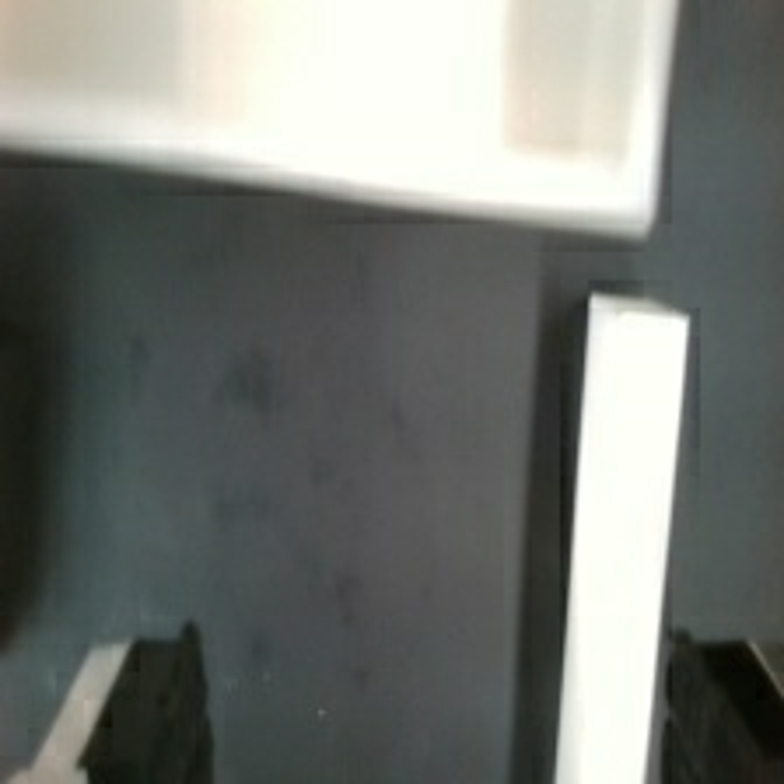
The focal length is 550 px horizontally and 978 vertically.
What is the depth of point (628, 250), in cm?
20.0
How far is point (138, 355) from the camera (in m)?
0.206
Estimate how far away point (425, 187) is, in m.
0.198
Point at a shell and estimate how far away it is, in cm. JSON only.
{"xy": [624, 526], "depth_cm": 18.2}
